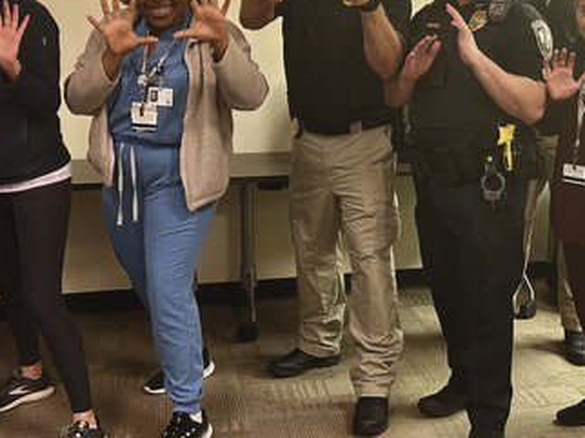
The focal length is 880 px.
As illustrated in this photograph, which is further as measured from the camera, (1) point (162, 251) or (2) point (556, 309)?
(2) point (556, 309)

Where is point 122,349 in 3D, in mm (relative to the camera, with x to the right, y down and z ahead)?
(-695, 540, 3820)

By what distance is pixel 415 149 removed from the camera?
2.64 m

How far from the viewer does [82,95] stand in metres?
2.59

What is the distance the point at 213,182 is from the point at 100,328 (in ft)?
5.55

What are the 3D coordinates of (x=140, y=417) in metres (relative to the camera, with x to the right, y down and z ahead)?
(-0.51, 0.68, 3.15)

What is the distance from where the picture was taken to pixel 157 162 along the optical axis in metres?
2.62

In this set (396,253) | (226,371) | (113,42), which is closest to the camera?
(113,42)

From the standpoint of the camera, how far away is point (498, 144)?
2.49m

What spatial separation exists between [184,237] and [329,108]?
66 cm

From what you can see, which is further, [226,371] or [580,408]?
[226,371]

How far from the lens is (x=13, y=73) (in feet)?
8.35

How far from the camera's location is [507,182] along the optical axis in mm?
2516

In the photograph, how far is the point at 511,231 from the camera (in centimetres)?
257

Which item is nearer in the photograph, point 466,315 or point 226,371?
point 466,315

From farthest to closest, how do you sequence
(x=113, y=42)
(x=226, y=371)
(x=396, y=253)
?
(x=396, y=253) → (x=226, y=371) → (x=113, y=42)

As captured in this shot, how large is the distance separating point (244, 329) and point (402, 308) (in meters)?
0.79

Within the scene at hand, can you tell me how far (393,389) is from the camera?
328cm

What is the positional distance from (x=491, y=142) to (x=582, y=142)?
0.85ft

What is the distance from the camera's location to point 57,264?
8.96 feet

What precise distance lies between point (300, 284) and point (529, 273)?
5.39ft

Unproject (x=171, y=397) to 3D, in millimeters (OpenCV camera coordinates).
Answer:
(-370, 554, 2860)

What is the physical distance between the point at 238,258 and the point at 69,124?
3.27 feet
